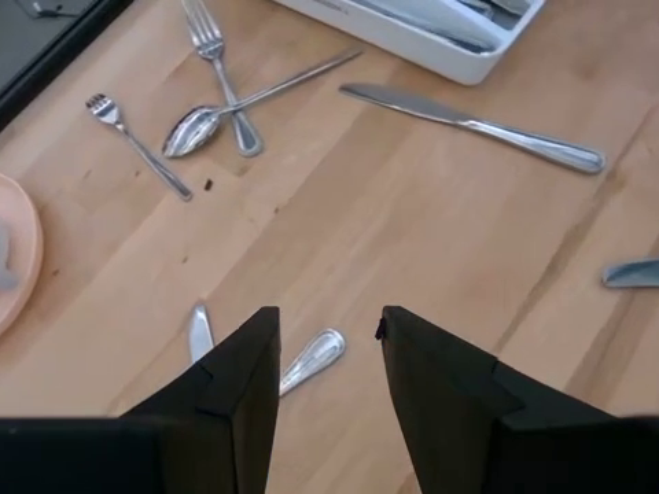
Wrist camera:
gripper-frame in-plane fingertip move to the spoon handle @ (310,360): 0.007 meters to the right / 0.124 meters down
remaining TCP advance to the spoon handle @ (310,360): 0.172 meters
